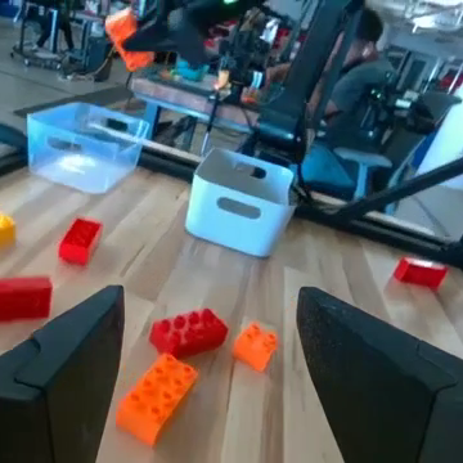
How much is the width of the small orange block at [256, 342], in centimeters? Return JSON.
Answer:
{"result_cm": 3.0}
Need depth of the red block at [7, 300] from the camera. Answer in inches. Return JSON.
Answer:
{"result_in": 13.0}
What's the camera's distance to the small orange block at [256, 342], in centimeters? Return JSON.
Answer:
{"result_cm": 36.5}
